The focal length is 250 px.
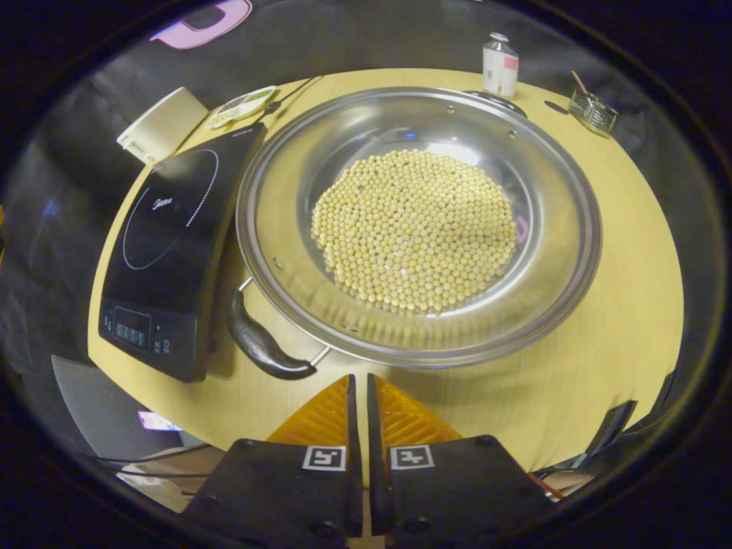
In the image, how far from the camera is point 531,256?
0.583ft

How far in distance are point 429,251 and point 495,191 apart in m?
0.10

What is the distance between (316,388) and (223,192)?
0.24m

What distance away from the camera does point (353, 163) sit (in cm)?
24.3

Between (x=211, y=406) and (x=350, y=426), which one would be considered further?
(x=211, y=406)

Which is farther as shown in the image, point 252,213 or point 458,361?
point 252,213

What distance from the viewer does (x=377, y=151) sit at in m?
0.24

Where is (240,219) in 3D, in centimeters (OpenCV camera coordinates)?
(-9.8, -5.0, 17.1)

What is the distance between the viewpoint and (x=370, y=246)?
21.4cm

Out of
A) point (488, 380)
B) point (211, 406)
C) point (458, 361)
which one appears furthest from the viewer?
point (211, 406)

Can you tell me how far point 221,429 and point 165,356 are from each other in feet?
0.37

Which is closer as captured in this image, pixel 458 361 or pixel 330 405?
pixel 330 405

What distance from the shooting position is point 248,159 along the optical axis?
236 mm

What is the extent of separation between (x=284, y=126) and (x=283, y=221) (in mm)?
120

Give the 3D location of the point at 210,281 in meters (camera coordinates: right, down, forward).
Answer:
(-0.146, 0.007, 0.196)

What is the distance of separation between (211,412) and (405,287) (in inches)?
10.27

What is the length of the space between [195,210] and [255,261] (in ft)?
0.46

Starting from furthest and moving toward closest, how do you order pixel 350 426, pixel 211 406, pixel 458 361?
pixel 211 406, pixel 458 361, pixel 350 426

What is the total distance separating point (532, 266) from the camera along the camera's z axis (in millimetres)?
173

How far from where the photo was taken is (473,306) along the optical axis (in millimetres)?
180

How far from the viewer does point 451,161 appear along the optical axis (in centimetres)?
22.6

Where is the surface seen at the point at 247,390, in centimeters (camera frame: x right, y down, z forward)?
(-11.6, 12.9, 19.4)

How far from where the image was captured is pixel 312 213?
0.23 meters
